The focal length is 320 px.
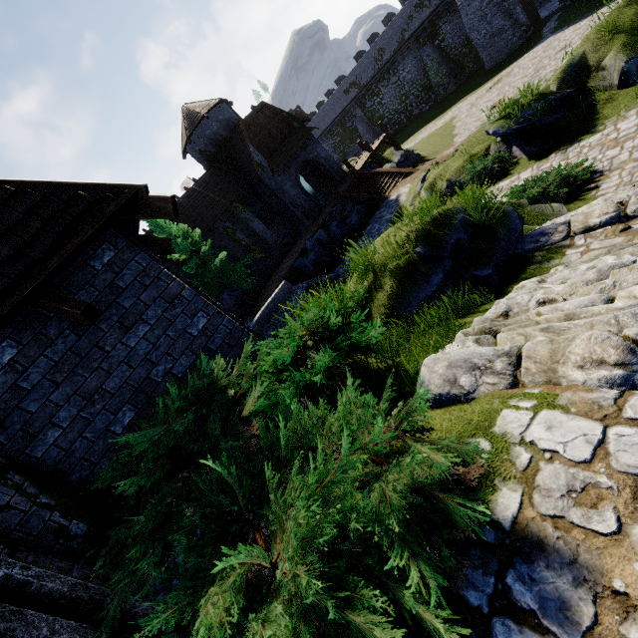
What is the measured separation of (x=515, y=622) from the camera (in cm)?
145

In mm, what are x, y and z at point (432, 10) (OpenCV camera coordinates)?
(12115, -33035, 34156)

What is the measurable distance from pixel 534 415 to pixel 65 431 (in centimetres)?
494

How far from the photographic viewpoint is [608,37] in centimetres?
1052

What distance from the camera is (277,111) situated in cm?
2619

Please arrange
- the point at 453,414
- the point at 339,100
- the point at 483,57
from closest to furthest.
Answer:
the point at 453,414
the point at 483,57
the point at 339,100

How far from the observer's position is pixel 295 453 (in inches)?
92.0

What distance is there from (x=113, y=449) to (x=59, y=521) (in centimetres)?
119

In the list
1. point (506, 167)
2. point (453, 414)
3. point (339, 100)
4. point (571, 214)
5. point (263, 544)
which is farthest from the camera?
point (339, 100)

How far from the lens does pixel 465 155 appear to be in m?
15.7

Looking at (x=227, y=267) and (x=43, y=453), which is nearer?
(x=43, y=453)

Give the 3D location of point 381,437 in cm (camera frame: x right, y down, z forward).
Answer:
(41, 79, 212)

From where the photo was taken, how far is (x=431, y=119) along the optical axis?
3675 centimetres

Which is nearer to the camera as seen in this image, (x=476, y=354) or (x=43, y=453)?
(x=476, y=354)

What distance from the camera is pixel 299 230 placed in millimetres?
29297

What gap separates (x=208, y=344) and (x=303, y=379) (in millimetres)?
2135

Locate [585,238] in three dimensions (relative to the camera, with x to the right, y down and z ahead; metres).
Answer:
(4.26, -1.28, 5.09)

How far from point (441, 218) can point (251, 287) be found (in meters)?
18.8

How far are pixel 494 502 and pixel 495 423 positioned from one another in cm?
51

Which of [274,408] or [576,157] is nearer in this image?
[274,408]

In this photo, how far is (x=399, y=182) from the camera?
2362 cm

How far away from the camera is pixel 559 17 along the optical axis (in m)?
27.2

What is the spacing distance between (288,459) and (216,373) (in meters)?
1.53
